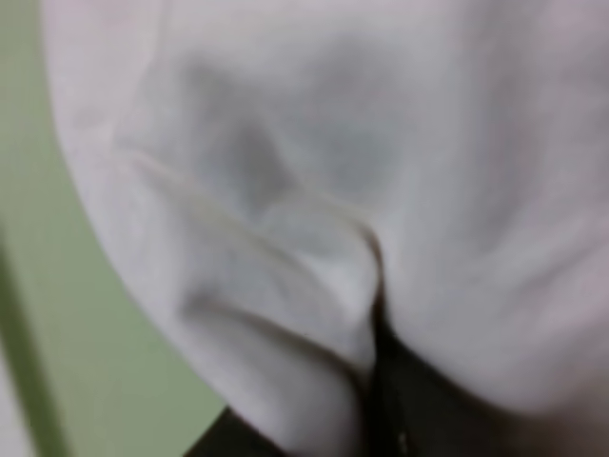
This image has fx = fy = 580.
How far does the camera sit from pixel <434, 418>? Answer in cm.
Pixel <434, 418> sits about 8.7 cm away.
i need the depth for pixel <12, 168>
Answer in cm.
Somewhere near 21.7 cm.
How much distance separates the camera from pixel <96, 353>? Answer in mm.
It's roughly 221 mm from the lens.
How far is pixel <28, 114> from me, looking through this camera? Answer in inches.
Depth: 8.3 in.
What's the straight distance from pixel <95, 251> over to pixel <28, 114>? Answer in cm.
That's roughly 5.5 cm.
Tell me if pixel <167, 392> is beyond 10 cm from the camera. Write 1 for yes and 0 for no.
1
